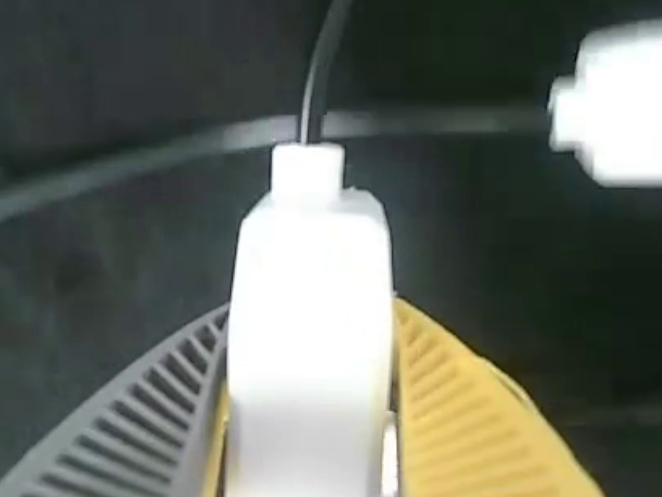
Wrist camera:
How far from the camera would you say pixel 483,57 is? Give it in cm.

16.2 cm

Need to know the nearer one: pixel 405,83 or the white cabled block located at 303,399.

the white cabled block located at 303,399

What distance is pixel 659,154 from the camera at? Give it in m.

0.155 m

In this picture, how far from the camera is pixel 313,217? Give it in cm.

11.4 cm

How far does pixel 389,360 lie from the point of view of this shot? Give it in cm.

10.9 cm

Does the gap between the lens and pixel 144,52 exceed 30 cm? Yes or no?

no

